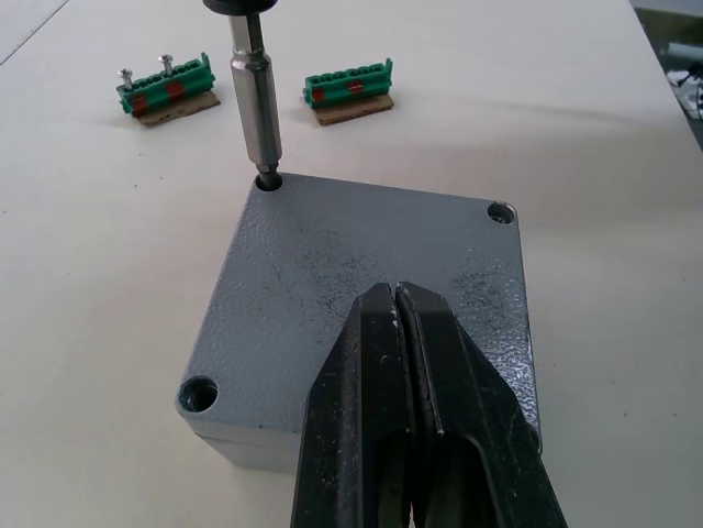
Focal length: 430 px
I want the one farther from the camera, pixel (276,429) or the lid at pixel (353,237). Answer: The lid at pixel (353,237).
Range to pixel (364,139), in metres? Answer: 0.200 m.
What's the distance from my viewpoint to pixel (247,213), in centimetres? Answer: 11.1 cm.
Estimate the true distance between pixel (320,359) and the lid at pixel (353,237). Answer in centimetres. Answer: 3.4 cm.
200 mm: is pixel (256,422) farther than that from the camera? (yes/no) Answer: No.
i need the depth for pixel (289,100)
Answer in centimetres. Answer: 21.3 cm.
